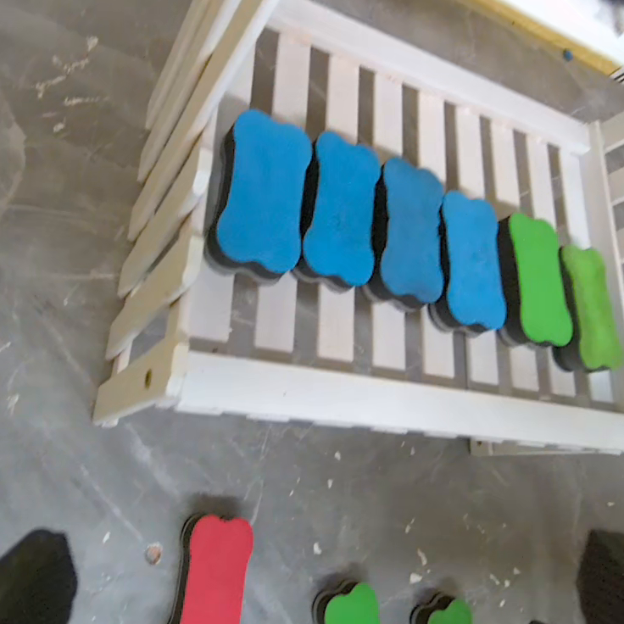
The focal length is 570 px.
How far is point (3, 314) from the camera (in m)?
0.326
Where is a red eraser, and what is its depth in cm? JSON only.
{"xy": [220, 538], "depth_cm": 32.5}
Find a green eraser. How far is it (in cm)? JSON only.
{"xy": [593, 351], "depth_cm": 32.4}
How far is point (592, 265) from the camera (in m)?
0.346
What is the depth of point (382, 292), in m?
0.276
